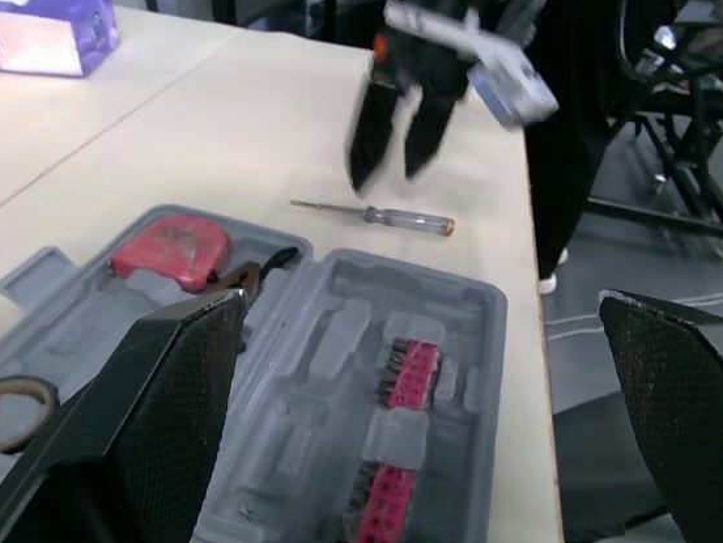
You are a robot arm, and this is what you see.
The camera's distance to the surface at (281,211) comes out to 0.395m.
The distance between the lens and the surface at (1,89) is 0.512m.
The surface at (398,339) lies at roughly 0.289m from the camera.
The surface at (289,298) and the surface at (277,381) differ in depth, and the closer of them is the surface at (277,381).
